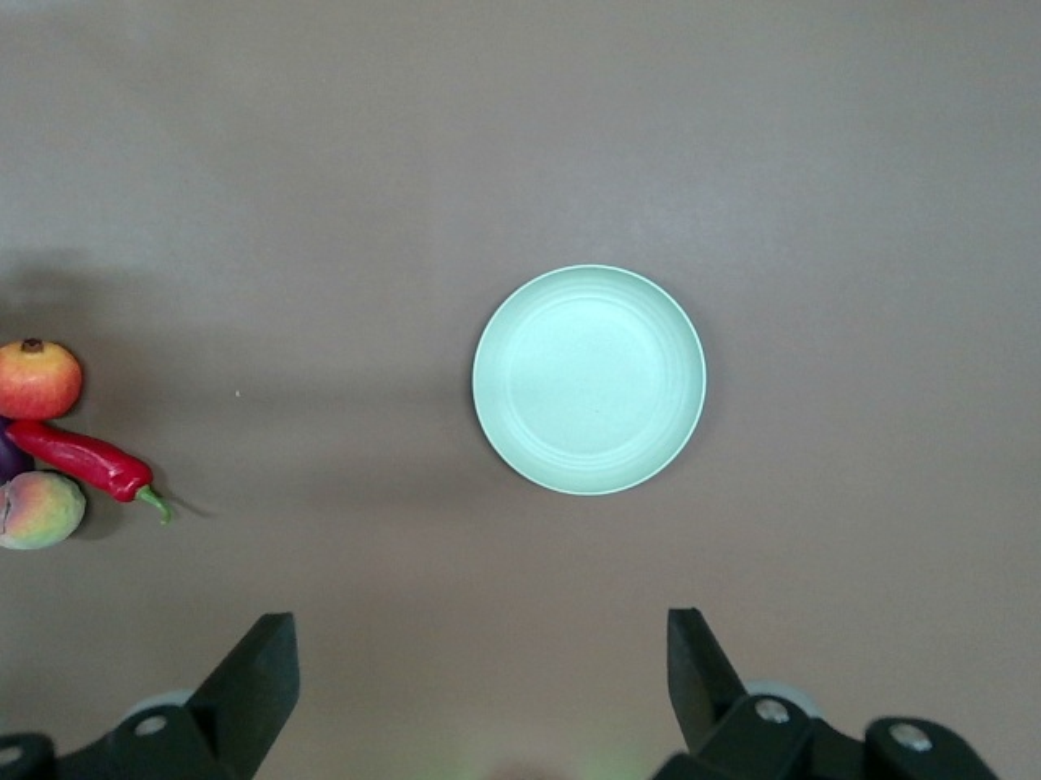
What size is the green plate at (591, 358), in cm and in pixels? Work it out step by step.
Real span ≈ 22.5 cm
Opposite edges: (472, 380), (705, 380)
Apparent span = 705 − 472 = 233 px
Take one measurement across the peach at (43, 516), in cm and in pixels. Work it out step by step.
Real span ≈ 7.7 cm
Opposite edges: (43, 472), (43, 546)
Apparent span = 546 − 472 = 74 px
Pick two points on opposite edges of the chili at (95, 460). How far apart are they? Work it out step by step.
Real span ≈ 4.3 cm
Opposite edges: (85, 481), (104, 442)
Apparent span = √((104 − 85)² + (481 − 442)²) = 43 px
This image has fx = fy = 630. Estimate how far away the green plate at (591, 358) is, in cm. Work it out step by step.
Depth = focal length × real span ÷ apparent span = 630 × 22.5 ÷ 233 = 60.8 cm
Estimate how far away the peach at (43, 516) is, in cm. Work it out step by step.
Depth = focal length × real span ÷ apparent span = 630 × 7.7 ÷ 74 = 65.6 cm
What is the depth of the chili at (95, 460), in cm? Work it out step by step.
Depth = focal length × real span ÷ apparent span = 630 × 4.3 ÷ 43 = 63.0 cm
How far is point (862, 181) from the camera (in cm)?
59.1
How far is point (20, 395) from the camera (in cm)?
59.7
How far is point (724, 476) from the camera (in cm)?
64.1
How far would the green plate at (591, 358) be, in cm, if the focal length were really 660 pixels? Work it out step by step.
Depth = focal length × real span ÷ apparent span = 660 × 22.5 ÷ 233 = 63.7 cm
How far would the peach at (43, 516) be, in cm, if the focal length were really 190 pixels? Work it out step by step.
Depth = focal length × real span ÷ apparent span = 190 × 7.7 ÷ 74 = 19.8 cm
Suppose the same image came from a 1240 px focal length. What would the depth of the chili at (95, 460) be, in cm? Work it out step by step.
Depth = focal length × real span ÷ apparent span = 1240 × 4.3 ÷ 43 = 124.0 cm
